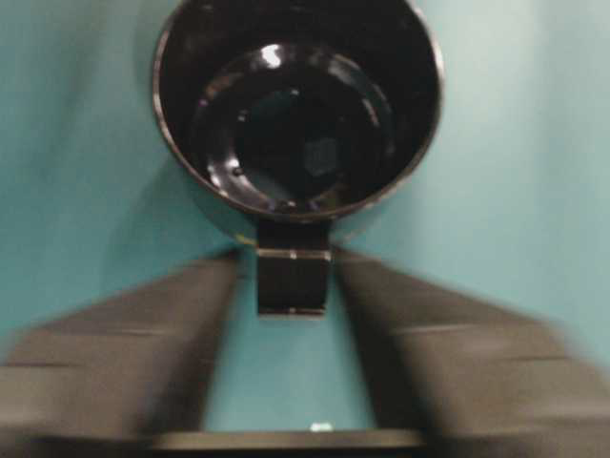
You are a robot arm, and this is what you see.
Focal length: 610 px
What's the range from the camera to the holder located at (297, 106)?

195 mm.

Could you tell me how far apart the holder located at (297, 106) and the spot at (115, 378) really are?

126 mm.

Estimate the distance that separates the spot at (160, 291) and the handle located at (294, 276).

31 mm.

